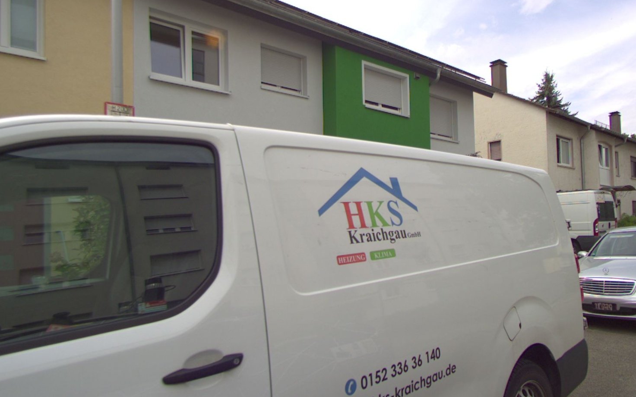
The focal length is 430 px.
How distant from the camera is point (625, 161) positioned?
24794mm

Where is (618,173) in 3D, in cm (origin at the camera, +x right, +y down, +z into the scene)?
(1609, -126, 2214)

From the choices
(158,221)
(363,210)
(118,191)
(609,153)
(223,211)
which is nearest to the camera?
(118,191)

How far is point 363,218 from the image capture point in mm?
2053

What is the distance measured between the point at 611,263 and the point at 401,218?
18.5 ft

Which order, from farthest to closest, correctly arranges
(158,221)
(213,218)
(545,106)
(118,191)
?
(545,106) → (213,218) → (158,221) → (118,191)

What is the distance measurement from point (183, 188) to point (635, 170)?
3173 cm

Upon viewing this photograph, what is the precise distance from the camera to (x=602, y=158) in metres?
20.7

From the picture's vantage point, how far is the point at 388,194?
5.61ft

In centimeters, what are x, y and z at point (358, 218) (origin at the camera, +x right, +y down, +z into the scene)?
(19, 9, 204)

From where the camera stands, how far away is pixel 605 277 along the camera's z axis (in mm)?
5918

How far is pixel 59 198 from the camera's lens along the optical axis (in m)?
1.19

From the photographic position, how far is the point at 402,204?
80.5 inches

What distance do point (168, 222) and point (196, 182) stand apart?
0.18m

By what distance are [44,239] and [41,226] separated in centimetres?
8

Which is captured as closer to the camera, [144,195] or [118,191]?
[118,191]

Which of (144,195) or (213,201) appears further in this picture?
(213,201)

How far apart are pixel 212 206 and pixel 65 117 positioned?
47cm

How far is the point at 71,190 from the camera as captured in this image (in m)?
1.23

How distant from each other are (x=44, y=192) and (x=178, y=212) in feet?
1.14

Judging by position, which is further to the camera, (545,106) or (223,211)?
(545,106)

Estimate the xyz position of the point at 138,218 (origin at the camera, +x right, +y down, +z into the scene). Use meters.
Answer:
(-0.54, 0.06, 1.32)

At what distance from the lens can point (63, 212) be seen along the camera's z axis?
3.79ft
